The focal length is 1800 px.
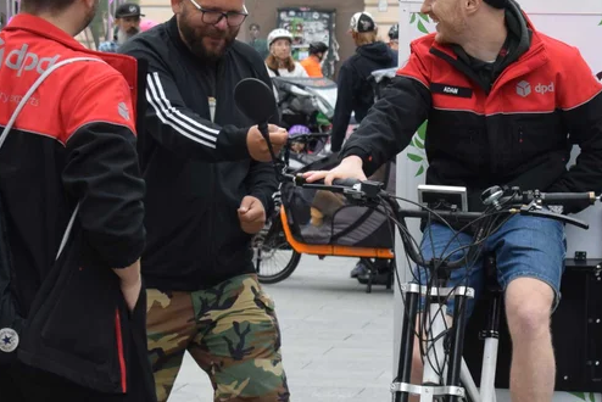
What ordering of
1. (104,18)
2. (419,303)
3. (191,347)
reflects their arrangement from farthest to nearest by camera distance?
(104,18) → (191,347) → (419,303)

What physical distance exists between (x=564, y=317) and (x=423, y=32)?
99cm

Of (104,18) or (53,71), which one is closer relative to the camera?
(53,71)

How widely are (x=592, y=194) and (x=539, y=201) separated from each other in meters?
0.14

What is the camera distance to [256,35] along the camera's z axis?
35593mm

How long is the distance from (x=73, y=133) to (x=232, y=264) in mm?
1693

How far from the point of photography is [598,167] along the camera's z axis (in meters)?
4.91

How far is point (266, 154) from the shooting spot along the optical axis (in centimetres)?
477

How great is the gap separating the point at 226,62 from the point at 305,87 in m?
15.8

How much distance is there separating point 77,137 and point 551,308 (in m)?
1.59

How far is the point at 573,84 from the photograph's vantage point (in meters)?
4.91

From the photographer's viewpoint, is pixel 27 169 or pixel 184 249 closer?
pixel 27 169

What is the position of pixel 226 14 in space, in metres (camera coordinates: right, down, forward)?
(-0.22, -0.55, 5.29)

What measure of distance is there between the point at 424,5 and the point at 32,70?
1.56 metres

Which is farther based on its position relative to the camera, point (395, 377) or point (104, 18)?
point (104, 18)

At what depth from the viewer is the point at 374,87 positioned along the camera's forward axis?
13533 mm

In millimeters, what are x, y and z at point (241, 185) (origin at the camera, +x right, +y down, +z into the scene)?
(-179, -46, 5484)

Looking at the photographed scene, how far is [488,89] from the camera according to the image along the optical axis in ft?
16.4

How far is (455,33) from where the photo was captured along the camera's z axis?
16.4 feet

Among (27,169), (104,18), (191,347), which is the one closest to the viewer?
(27,169)

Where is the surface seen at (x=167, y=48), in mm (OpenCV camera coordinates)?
(-397, -456, 5384)

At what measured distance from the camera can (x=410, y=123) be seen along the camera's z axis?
498cm

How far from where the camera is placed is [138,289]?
155 inches
